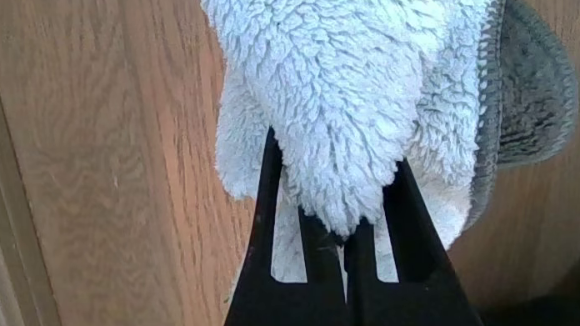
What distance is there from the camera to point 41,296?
547mm

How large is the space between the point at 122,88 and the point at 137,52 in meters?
0.036

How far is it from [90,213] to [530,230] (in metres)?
0.429

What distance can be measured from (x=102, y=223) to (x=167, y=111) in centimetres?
13.8

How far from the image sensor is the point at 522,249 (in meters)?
0.550

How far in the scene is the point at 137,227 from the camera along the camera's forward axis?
533 mm

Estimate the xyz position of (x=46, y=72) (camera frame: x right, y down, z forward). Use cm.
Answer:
(-20.8, -7.6, 45.6)

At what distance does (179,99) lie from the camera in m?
0.472

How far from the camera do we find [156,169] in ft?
1.654

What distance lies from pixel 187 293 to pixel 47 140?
210mm

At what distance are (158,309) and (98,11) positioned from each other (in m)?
0.318

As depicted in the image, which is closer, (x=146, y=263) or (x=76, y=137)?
(x=76, y=137)

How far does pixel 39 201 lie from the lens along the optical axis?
51.6 centimetres

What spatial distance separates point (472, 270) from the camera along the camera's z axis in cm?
56.2

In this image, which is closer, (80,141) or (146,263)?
(80,141)

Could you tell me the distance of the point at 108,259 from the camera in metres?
0.551

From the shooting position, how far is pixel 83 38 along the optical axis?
0.443 metres

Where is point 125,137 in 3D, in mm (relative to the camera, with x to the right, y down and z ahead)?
(-149, -23, 487)

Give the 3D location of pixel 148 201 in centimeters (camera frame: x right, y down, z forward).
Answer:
(-13.6, 3.6, 52.0)

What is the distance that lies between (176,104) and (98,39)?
0.273 ft
